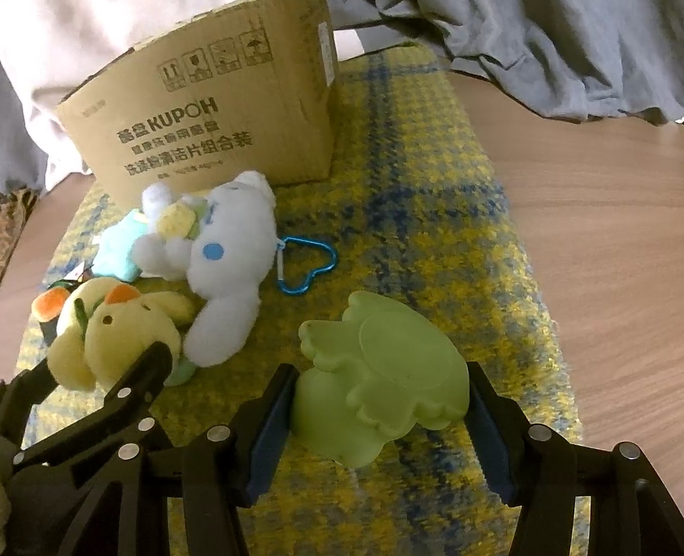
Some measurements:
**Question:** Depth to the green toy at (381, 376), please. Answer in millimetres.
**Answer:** The green toy at (381, 376) sits about 93 millimetres away.

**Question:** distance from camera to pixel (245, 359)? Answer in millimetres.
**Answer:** About 182 millimetres from the camera.

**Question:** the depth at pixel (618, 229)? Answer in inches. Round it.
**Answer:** Roughly 7 inches.

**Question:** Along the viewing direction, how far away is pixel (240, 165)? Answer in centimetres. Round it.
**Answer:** Roughly 24 centimetres from the viewpoint.

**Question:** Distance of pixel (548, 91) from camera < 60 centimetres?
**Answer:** yes

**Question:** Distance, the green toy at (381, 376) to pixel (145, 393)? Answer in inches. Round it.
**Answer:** Just about 4 inches.

